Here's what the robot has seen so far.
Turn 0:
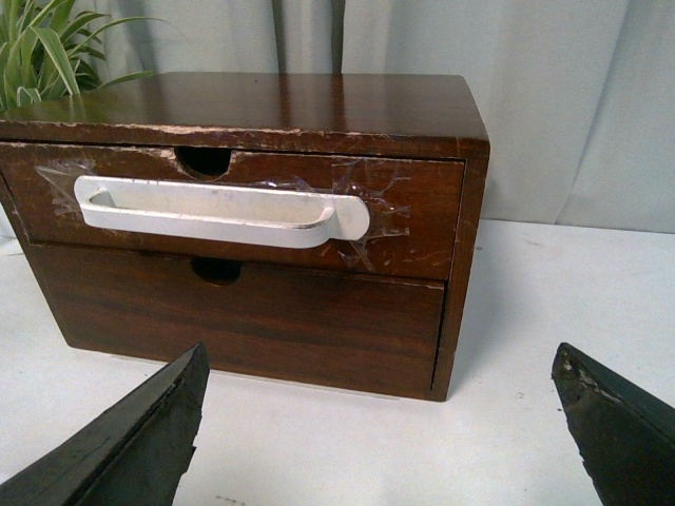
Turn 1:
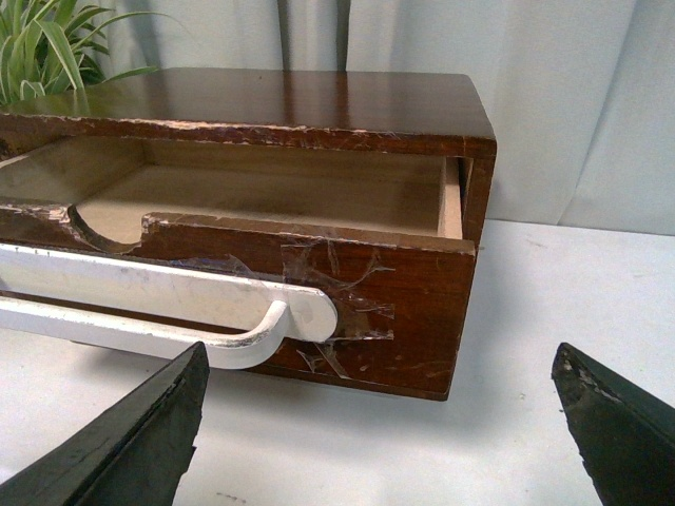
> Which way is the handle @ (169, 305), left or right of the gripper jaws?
left
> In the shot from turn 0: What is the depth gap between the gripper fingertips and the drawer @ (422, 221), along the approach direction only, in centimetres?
15.6 cm
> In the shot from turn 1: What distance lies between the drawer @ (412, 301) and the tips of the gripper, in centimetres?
7.4 cm
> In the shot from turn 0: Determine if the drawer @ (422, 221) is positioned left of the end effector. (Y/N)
N
